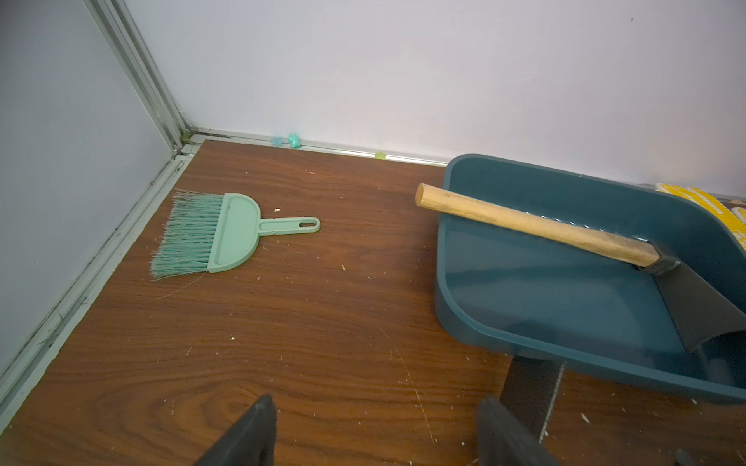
Operator: Moving forward 0.12 metres along where it's aimed, does the hand stay short of the handle at 610,245? (yes/no)
Robot: yes
Operator: Along the approach vector, what's the offset from the TCP to the mint-green brush at 216,225, in m?
Robot: 0.258 metres
Operator: Quick one: lateral offset from the jaws to the mint-green brush at 216,225, in m?
Robot: left 0.205 metres
Operator: How far do I need to slide sideways to line up with the handle at 610,245, in m?
Robot: right 0.284 metres
